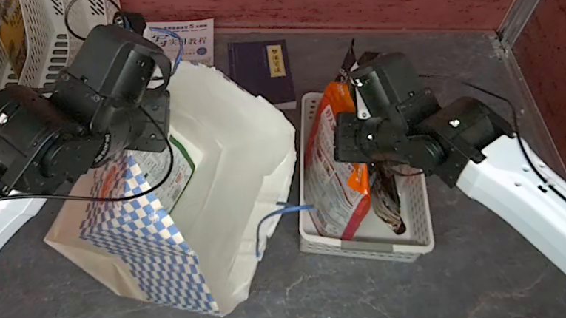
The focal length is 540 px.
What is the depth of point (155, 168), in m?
0.849
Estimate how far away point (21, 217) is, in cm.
41.2
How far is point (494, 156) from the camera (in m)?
0.506
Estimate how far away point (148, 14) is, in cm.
124.7
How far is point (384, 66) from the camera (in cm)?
58.2
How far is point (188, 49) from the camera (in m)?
1.176
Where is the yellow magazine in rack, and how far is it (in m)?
(4, 7), 1.000 m
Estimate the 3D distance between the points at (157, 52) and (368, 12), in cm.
86.3
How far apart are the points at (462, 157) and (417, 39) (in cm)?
76.9
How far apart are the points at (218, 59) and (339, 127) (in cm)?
52.9
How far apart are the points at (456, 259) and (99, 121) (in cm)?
71.9
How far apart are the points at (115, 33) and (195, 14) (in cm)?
79.2
